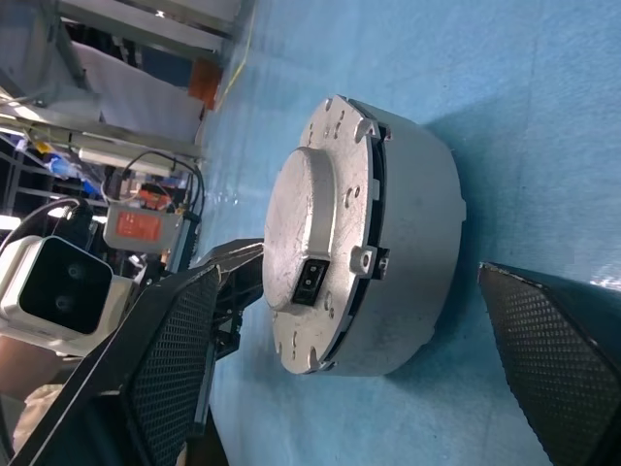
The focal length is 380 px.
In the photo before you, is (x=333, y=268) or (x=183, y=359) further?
(x=333, y=268)

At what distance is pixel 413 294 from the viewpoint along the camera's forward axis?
9.9cm

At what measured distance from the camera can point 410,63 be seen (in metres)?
0.166

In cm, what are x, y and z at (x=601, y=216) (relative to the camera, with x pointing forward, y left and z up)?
(8.5, -6.6, 0.4)

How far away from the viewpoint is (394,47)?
0.181m

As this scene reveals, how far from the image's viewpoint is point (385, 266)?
0.094m

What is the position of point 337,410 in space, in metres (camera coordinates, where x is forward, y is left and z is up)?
(0.170, -0.014, -0.078)

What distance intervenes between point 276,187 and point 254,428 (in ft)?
0.662

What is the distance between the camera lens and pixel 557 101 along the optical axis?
0.098 metres

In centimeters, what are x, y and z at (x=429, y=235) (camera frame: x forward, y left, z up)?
(9.7, -3.1, 0.0)

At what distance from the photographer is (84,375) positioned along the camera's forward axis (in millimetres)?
63

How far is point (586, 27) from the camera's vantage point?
94 millimetres

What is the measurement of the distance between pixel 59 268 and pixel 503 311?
18.2 centimetres

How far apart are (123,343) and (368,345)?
62 mm

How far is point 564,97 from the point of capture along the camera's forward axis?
97 millimetres

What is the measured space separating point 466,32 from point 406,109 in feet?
0.121

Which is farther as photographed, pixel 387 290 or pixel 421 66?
pixel 421 66

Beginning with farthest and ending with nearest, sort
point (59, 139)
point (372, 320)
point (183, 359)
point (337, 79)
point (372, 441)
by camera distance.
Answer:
point (59, 139)
point (337, 79)
point (372, 441)
point (372, 320)
point (183, 359)

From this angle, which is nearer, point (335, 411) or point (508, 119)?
point (508, 119)

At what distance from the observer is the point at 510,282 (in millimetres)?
83

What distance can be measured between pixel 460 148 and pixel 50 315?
18.4 centimetres

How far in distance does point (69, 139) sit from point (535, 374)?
1047 mm

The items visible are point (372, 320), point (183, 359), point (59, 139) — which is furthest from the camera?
point (59, 139)
